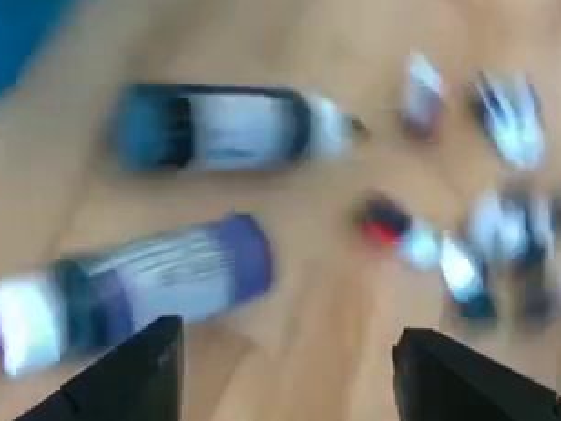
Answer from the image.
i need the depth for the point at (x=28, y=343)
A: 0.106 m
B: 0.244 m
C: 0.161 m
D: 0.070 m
C
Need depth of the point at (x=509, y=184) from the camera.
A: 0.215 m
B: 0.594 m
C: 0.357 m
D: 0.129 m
C
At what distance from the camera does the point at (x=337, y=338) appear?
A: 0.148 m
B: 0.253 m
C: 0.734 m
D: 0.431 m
B
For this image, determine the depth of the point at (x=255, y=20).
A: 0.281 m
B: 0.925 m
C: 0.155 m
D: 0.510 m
A
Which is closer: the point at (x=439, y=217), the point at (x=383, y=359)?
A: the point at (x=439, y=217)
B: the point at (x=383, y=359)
B
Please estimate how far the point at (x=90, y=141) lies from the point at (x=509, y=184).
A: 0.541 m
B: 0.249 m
B
